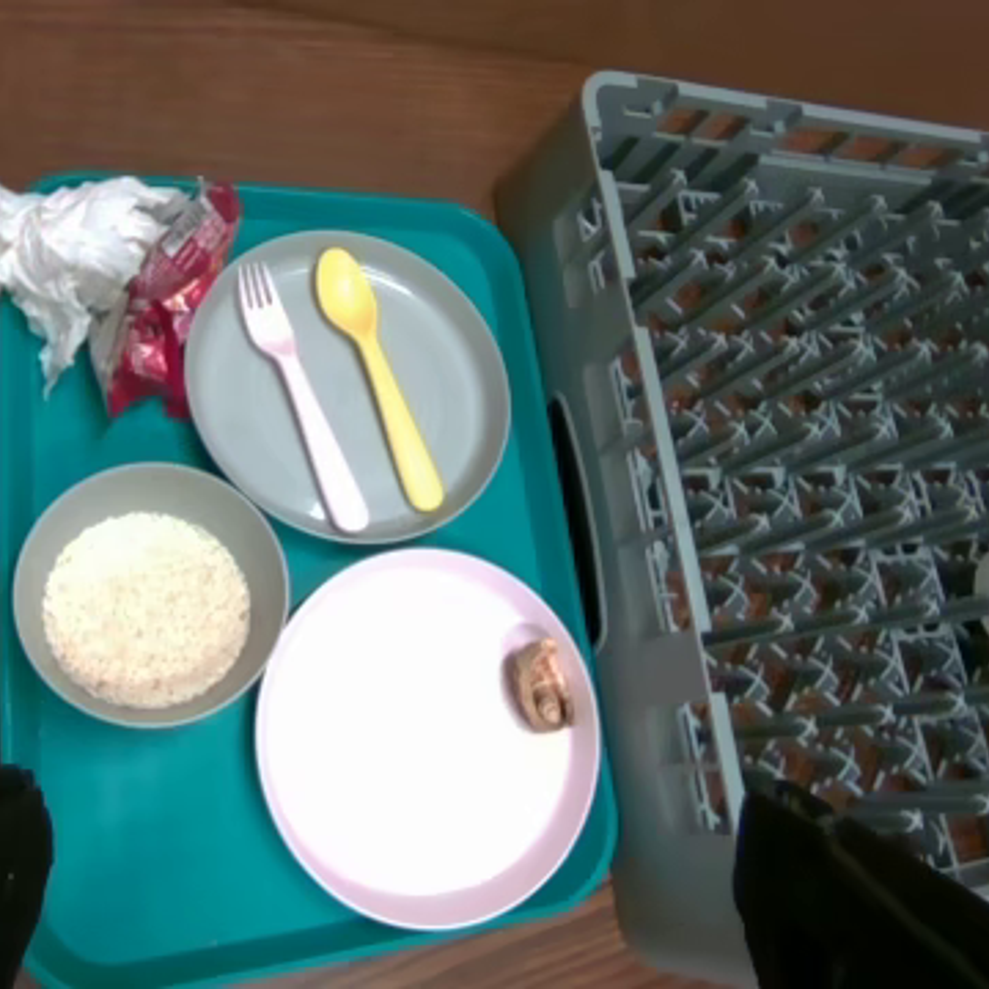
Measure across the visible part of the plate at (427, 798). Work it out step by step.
Actual size ≈ 18.4 cm
Edge pixels: (304, 863), (554, 612)
Size in pixels = √((554 − 304)² + (863 − 612)²) = 354 px
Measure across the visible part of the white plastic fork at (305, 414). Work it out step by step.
Actual size ≈ 16.0 cm
Edge pixels: (243, 265), (354, 531)
Size in pixels = √((354 − 243)² + (531 − 265)²) = 288 px
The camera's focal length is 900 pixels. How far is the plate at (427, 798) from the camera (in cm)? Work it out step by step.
Depth = focal length × actual size ÷ size in pixels = 900 × 18.4 ÷ 354 = 46.8 cm
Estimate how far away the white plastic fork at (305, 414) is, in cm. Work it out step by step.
Depth = focal length × actual size ÷ size in pixels = 900 × 16.0 ÷ 288 = 50.0 cm
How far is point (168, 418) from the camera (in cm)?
47.2
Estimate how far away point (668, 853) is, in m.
0.441
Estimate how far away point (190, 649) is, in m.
0.428
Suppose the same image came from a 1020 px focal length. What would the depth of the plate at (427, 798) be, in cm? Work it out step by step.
Depth = focal length × actual size ÷ size in pixels = 1020 × 18.4 ÷ 354 = 53.0 cm
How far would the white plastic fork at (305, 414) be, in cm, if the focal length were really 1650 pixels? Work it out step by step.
Depth = focal length × actual size ÷ size in pixels = 1650 × 16.0 ÷ 288 = 91.7 cm
